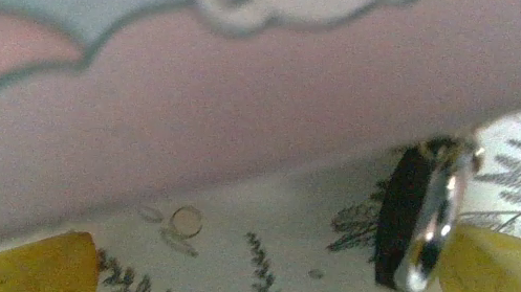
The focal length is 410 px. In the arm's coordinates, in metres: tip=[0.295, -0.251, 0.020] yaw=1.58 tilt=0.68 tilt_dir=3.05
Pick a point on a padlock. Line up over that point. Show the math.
Padlock: pixel (414, 215)
Going straight down, the gripper lands at: (264, 246)
Gap right in the image ~ 0.029 m
Gap up in the image ~ 0.008 m
Image right, in the arm's axes = (cos(yaw), sin(yaw)) = (cos(1.58), sin(1.58)) = (-0.009, 1.000)
Image up, in the arm's axes = (-sin(yaw), cos(yaw)) = (-1.000, -0.009)
Move = gap right * image right + gap up * image up = 0.029 * (-0.009, 1.000) + 0.008 * (-1.000, -0.009) = (-0.008, 0.029) m
Goal = tip + move = (0.295, -0.251) + (-0.008, 0.029) = (0.287, -0.222) m
Distance to move = sqrt((-0.008)**2 + 0.029**2) = 0.030 m
Already lined up (within 0.02 m)? 0.030 >= 0.02, so no
